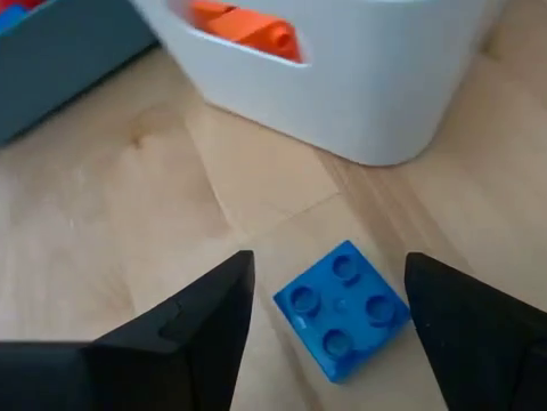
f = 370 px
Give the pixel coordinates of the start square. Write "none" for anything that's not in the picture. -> none
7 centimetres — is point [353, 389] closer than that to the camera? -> no
